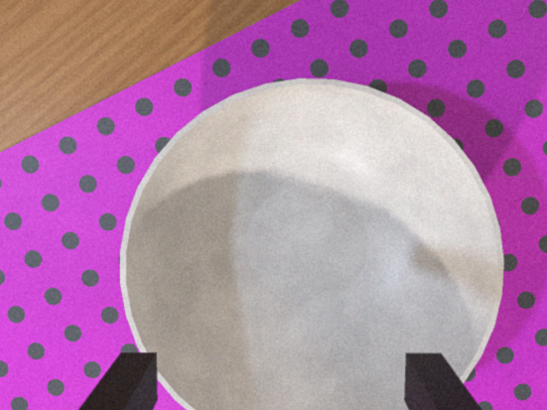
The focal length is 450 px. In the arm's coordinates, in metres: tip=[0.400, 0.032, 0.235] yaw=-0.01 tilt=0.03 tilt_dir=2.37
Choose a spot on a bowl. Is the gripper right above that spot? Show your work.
Bowl: pixel (309, 261)
Spot straight below the gripper: (287, 251)
Error right in the image ≈ 0.015 m
Error up in the image ≈ -0.007 m
Image right, in the arm's axes = (cos(yaw), sin(yaw)) = (cos(-0.01), sin(-0.01)) = (1.000, -0.010)
Image up, in the arm's axes = (-sin(yaw), cos(yaw)) = (0.010, 1.000)
Move = error right × image right + error up × image up = 0.015 × (1.000, -0.010) + (-0.007) × (0.010, 1.000) = (0.015, -0.007) m
Goal = tip + move = (0.400, 0.032) + (0.015, -0.007) = (0.415, 0.025) m
Distance to move = √(0.015² + (-0.007)²) = 0.017 m
Lined up (within 0.02 m)? 0.017 < 0.02, so yes
